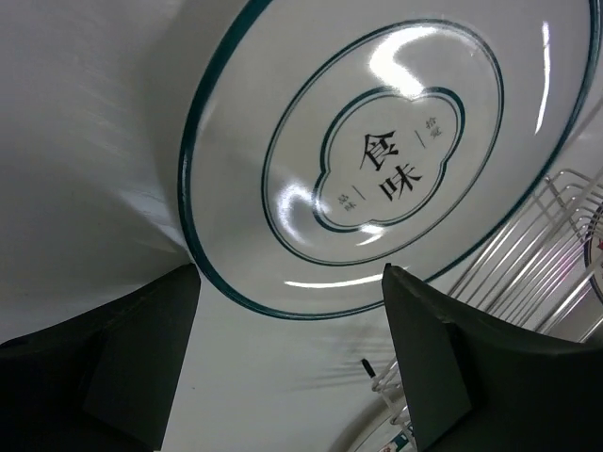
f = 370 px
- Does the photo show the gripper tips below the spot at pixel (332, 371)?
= no
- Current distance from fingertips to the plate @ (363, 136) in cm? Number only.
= 6.4
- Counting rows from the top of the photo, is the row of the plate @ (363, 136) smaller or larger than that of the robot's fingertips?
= smaller
